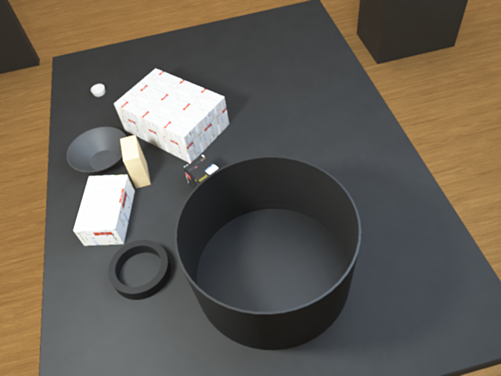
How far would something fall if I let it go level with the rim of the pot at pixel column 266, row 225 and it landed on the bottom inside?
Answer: 13 cm
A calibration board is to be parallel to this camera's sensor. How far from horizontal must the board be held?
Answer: 38°
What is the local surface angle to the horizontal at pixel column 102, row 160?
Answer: 0°
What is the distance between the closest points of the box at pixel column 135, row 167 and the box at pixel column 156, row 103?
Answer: 5 cm
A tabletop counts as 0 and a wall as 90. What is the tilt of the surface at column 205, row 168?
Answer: 0°
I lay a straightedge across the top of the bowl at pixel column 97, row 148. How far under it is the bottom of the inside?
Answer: 3 cm
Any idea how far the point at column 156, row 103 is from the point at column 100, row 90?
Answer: 23 cm
